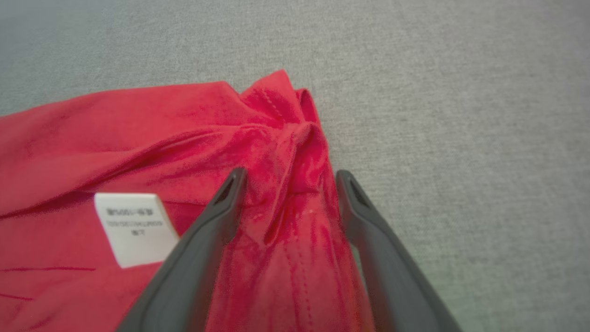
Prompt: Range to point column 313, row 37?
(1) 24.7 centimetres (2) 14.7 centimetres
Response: 2

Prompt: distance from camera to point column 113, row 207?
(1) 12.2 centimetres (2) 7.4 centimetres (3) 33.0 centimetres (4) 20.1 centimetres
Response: 2

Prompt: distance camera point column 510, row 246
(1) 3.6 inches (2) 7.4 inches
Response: 1

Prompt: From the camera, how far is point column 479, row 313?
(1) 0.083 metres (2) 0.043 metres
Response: 1

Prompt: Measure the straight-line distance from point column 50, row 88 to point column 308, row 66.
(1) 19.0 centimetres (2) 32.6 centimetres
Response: 1

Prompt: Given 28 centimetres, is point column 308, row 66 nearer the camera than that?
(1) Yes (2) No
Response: 1

